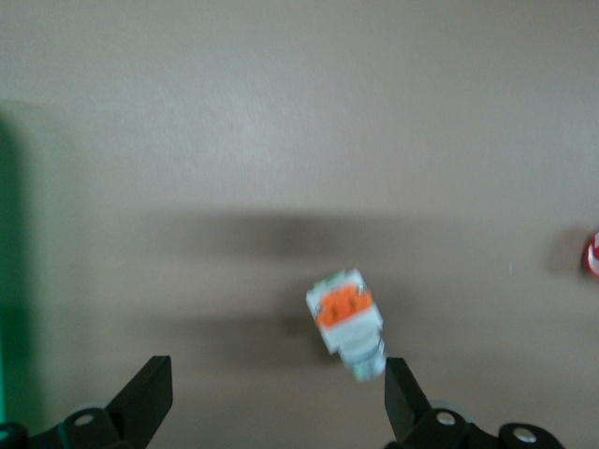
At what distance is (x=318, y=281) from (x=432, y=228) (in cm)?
8.7

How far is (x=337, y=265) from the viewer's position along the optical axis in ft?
0.819

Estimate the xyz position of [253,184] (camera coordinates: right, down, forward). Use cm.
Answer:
(-3.2, -2.9, 23.6)

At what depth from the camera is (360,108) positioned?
0.235 meters

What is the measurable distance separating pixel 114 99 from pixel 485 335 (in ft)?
0.987

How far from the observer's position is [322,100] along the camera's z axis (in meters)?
0.232

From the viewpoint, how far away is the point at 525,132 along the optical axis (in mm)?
247

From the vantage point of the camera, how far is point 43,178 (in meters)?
0.223

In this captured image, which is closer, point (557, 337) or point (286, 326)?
point (286, 326)

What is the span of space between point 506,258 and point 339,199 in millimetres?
131

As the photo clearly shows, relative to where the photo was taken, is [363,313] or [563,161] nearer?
[363,313]

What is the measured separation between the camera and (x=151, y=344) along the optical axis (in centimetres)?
24.7

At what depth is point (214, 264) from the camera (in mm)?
242

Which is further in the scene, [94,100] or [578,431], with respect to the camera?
[578,431]

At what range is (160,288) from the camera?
241 millimetres

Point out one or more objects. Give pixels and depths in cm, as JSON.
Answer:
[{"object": "white orange-faced button", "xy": [349, 313], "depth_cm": 22.5}]

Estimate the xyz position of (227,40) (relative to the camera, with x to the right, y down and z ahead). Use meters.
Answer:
(-0.046, -0.116, 0.222)

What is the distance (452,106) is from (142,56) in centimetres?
19.9
